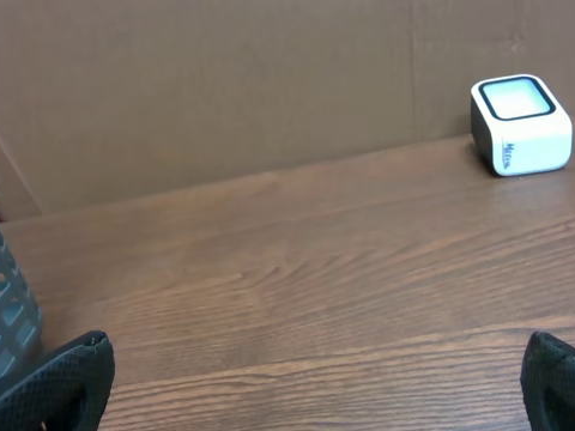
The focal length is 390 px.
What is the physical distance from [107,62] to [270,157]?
0.27 meters

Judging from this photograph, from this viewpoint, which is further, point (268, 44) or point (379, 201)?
point (268, 44)

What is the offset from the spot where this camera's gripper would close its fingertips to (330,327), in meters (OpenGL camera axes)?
(0.030, -0.058, -0.223)

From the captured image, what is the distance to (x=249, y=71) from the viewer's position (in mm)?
571

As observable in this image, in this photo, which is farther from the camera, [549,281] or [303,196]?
[303,196]

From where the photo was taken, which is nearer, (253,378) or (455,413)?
(455,413)

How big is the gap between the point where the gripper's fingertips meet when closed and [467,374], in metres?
0.21

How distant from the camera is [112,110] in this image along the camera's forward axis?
61.1 cm

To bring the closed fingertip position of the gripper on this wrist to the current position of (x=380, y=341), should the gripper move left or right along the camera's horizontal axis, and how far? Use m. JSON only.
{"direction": "right", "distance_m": 0.066}

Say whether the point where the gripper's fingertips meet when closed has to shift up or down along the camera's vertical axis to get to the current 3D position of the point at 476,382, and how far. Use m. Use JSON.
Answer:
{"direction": "down", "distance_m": 0.076}

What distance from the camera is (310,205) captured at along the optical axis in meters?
0.50

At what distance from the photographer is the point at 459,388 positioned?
246mm

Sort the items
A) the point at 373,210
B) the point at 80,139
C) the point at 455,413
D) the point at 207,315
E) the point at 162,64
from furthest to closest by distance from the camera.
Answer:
the point at 80,139
the point at 162,64
the point at 373,210
the point at 207,315
the point at 455,413

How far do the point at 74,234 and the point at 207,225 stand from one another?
216 millimetres

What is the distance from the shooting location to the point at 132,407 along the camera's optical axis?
0.969ft

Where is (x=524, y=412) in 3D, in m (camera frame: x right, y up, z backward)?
(0.143, -0.119, -0.224)

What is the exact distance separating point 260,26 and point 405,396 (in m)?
0.49

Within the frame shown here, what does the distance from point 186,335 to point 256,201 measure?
0.24 meters

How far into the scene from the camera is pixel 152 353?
33.9cm

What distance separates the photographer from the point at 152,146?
637 millimetres

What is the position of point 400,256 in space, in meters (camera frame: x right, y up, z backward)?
(0.111, -0.040, -0.374)

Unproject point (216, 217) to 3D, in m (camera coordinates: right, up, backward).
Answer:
(-0.094, -0.002, -0.530)

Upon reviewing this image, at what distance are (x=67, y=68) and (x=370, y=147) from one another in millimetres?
466

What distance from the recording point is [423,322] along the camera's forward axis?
0.30m

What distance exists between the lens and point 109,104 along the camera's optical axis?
1.993 ft

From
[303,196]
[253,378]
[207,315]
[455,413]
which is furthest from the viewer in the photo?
[303,196]

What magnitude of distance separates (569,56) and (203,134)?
1.827 feet
